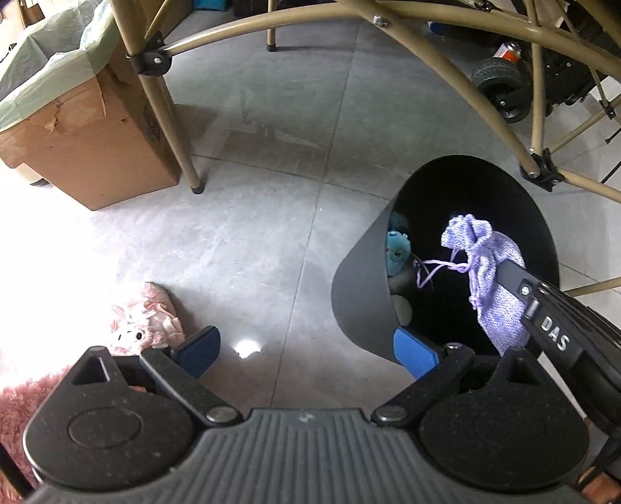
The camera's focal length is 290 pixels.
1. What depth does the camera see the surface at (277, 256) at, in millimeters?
approximately 483 mm
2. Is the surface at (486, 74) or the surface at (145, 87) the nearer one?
the surface at (145, 87)
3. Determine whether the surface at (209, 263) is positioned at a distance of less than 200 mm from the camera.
nope
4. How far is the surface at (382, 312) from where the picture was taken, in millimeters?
approximately 219 mm
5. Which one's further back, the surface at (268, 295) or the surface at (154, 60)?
the surface at (268, 295)
